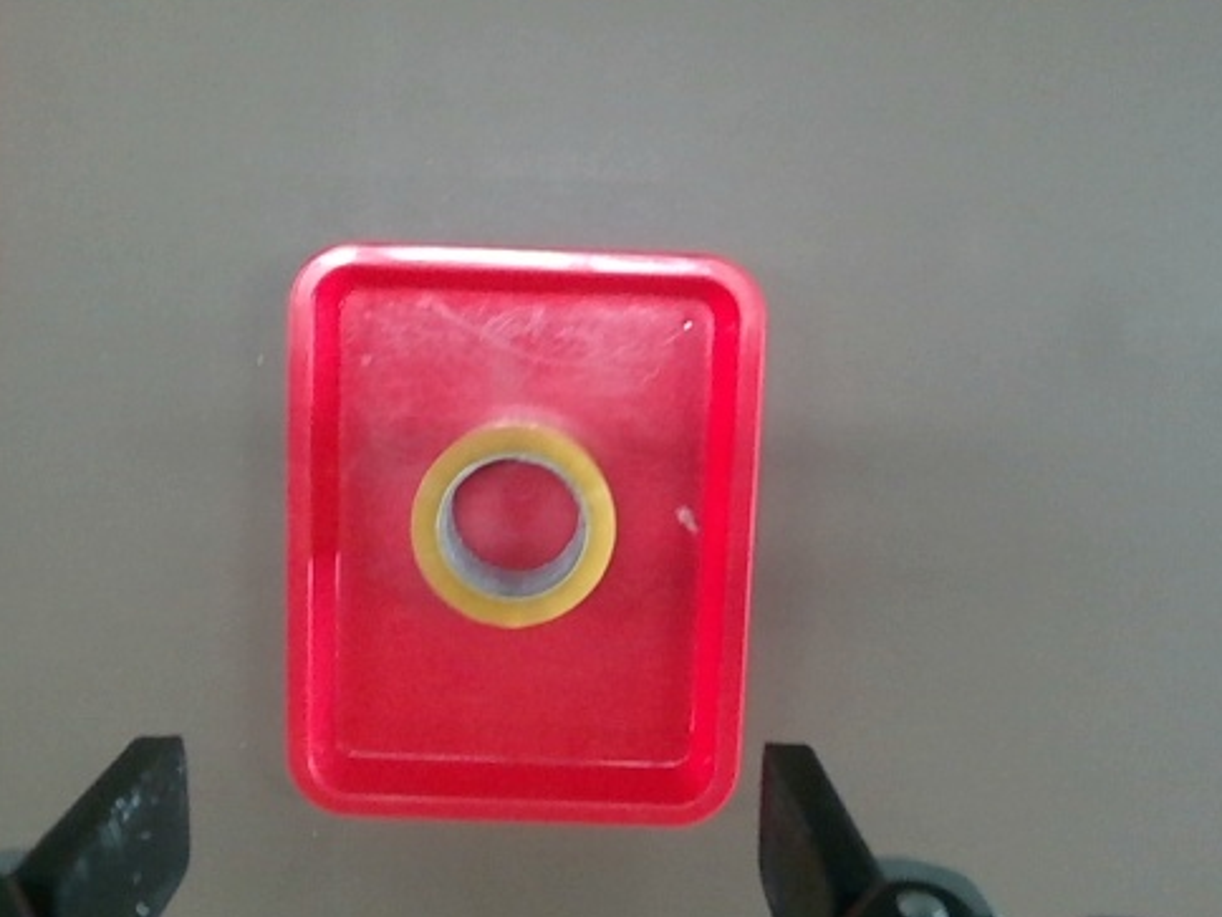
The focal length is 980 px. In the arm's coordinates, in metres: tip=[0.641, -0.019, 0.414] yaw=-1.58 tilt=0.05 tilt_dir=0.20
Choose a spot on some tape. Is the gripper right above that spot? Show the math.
Tape: at (496, 594)
Going straight down, the gripper lands at: (531, 462)
Error right in the image ~ -0.020 m
Error up in the image ~ -0.069 m
Image right, in the arm's axes = (cos(yaw), sin(yaw)) = (cos(-1.58), sin(-1.58)) = (-0.009, -1.000)
Image up, in the arm's axes = (-sin(yaw), cos(yaw)) = (1.000, -0.009)
Move = error right * image right + error up * image up = -0.020 * (-0.009, -1.000) + (-0.069) * (1.000, -0.009) = (-0.069, 0.021) m
Target = tip + move = (0.641, -0.019) + (-0.069, 0.021) = (0.572, 0.002) m
Distance to move = sqrt((-0.069)**2 + 0.021**2) = 0.072 m
Lined up (within 0.02 m)? 0.072 >= 0.02, so no
